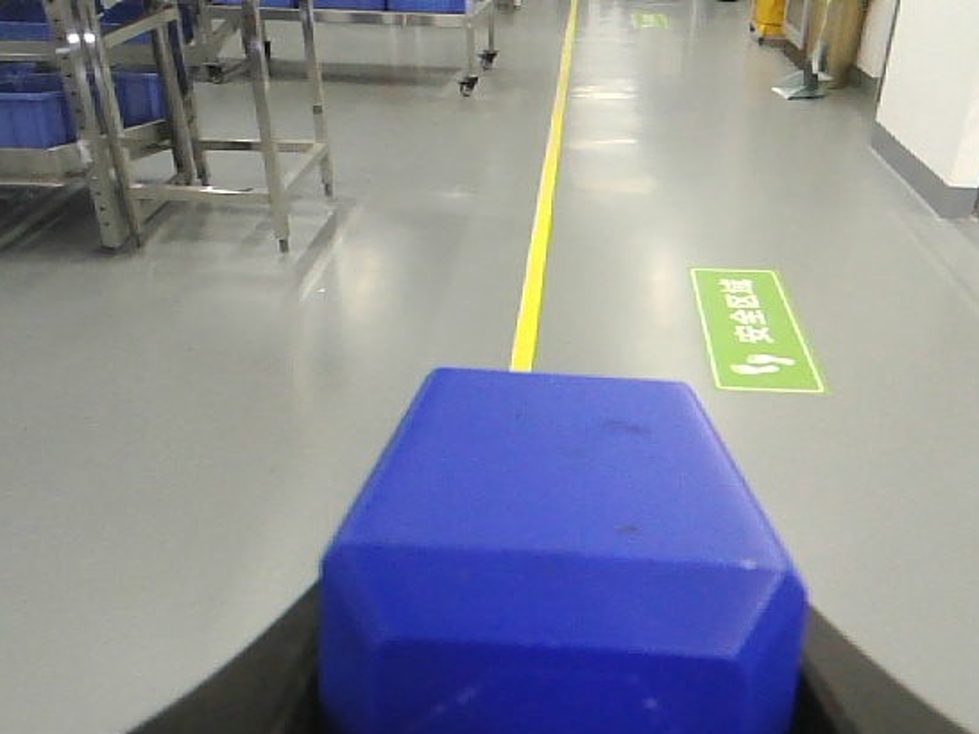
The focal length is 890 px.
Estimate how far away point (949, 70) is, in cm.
330.0
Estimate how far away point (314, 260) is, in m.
2.805
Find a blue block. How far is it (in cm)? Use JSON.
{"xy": [559, 571], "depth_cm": 8.5}
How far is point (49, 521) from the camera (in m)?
1.678
